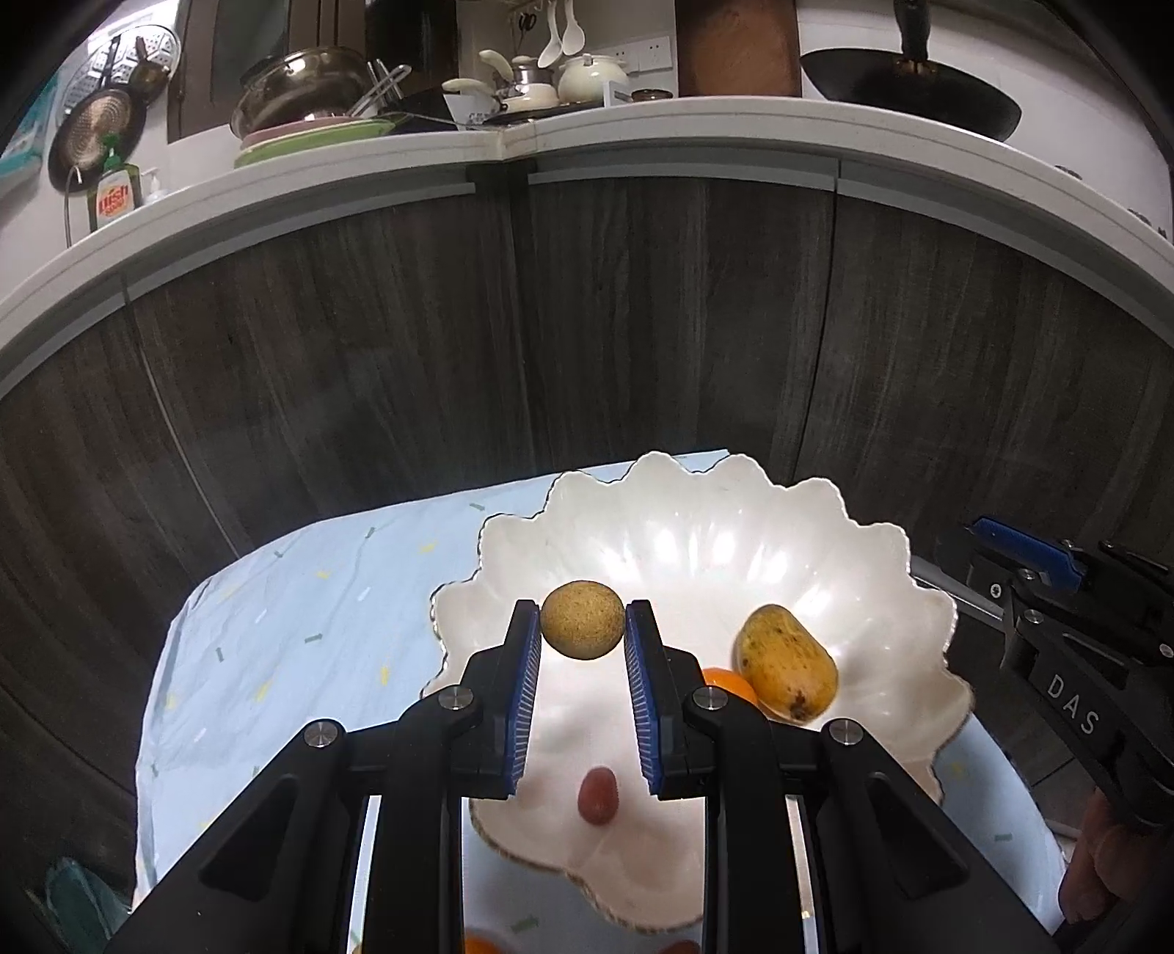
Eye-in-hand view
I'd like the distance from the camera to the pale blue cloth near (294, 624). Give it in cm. 27.9 centimeters.
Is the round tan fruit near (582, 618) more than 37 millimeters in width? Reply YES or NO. NO.
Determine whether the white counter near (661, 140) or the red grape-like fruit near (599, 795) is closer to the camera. The red grape-like fruit.
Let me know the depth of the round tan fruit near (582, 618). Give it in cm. 10.7 centimeters.
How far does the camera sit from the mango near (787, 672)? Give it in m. 0.200 meters.
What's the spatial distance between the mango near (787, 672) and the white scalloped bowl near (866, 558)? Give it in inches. 4.1 inches.
